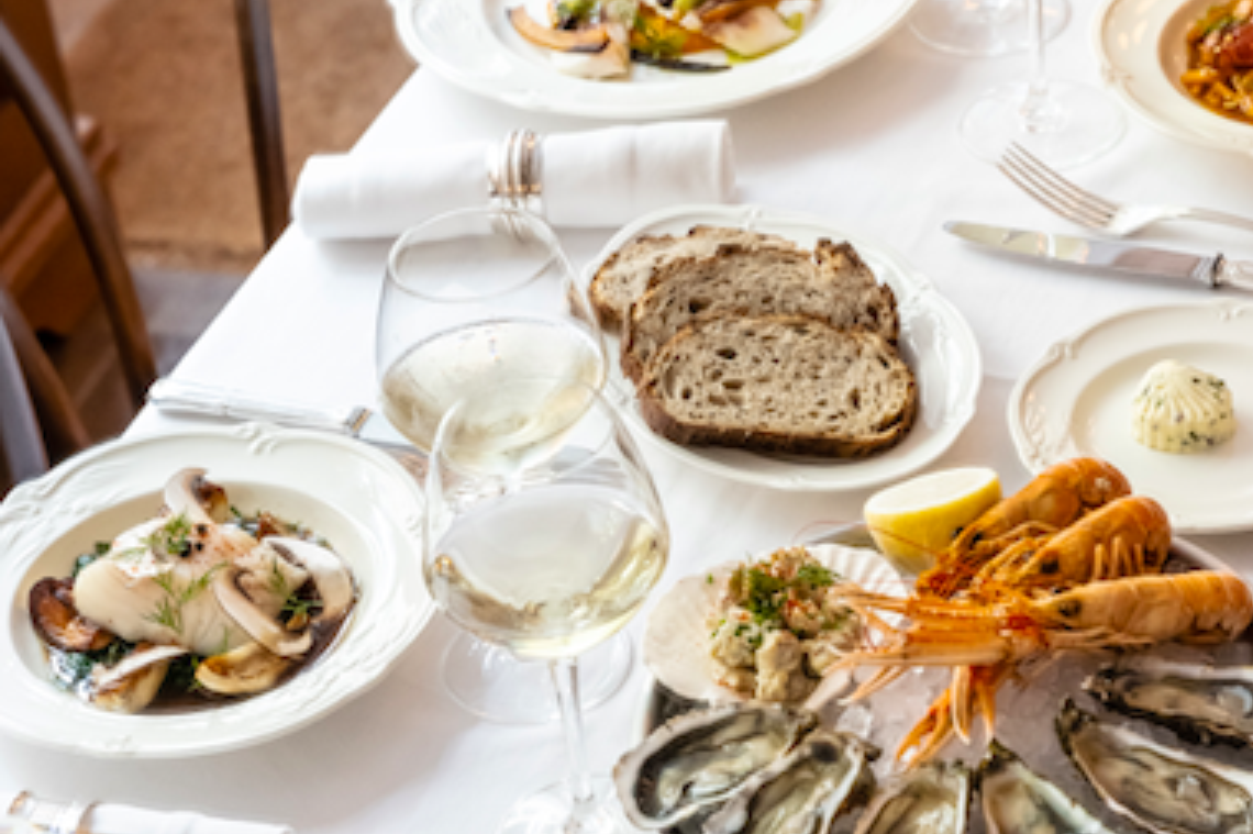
The sliced rye bread @ column 779, row 387: how long?
12 cm

Roughly how long would you say the folded white napkin @ column 565, row 179 is?
22 cm

Determine whether the white wine glass @ column 552, row 604 or the folded white napkin @ column 565, row 179 is closer to the camera.
the white wine glass

